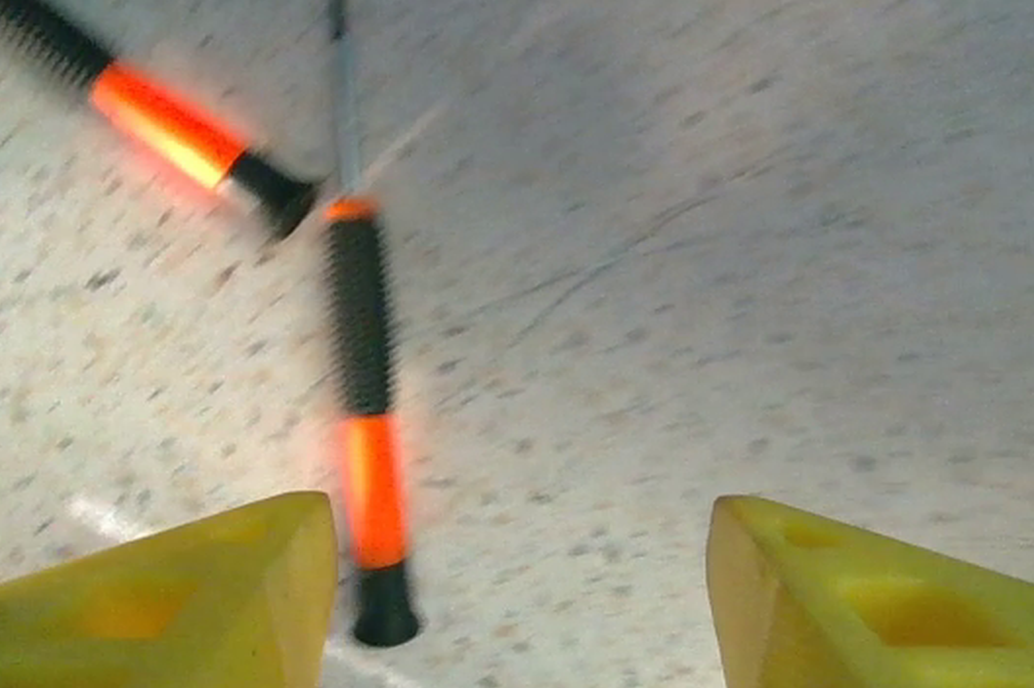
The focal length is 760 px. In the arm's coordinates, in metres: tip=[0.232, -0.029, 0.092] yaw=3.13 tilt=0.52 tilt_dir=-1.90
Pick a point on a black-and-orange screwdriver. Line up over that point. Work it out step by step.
Black-and-orange screwdriver: pixel (194, 141)
Going straight down, the gripper lands at: (459, 412)
Error right in the picture ≈ -0.056 m
Error up in the picture ≈ 0.058 m
Picture right, in the arm's axes = (cos(yaw), sin(yaw)) = (cos(3.13), sin(3.13)) = (-1.000, 0.012)
Picture up, in the arm's axes = (-sin(yaw), cos(yaw)) = (-0.012, -1.000)
Move = error right · picture right + error up · picture up = -0.056 · (-1.000, 0.012) + 0.058 · (-0.012, -1.000) = (0.055, -0.059) m
Goal = tip + move = (0.232, -0.029) + (0.055, -0.059) = (0.287, -0.088) m
Distance to move = √(0.055² + (-0.059)²) = 0.081 m
Lined up before moving (within 0.02 m)? 0.081 ≥ 0.02, so no
